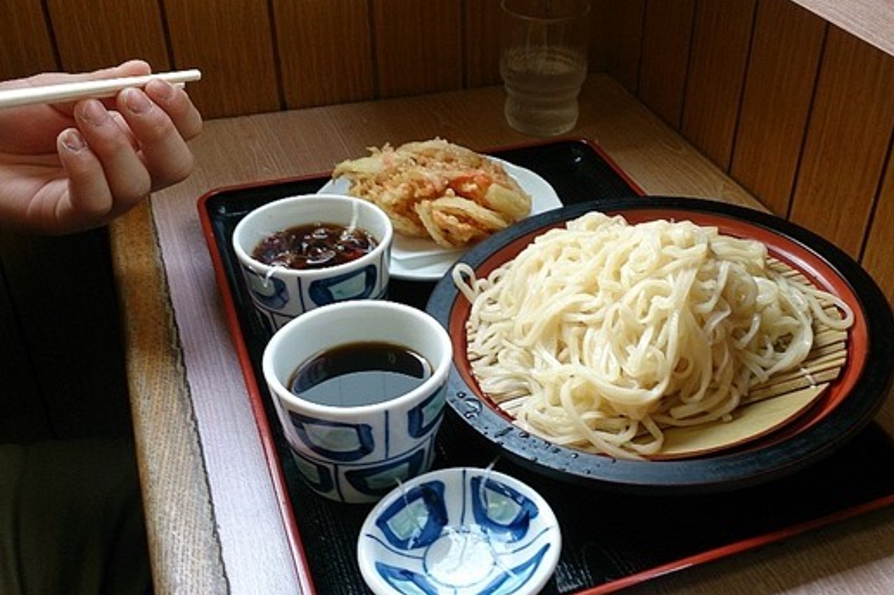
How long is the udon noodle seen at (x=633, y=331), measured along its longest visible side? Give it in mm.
214 millimetres
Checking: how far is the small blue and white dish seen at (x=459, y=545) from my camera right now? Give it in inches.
29.1 inches
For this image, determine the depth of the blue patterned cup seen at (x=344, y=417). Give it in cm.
72.1 centimetres
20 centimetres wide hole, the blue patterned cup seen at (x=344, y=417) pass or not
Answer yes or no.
Yes
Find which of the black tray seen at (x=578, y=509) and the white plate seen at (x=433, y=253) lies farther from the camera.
The white plate
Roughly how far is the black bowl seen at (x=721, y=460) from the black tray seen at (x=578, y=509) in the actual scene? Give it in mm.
81 millimetres
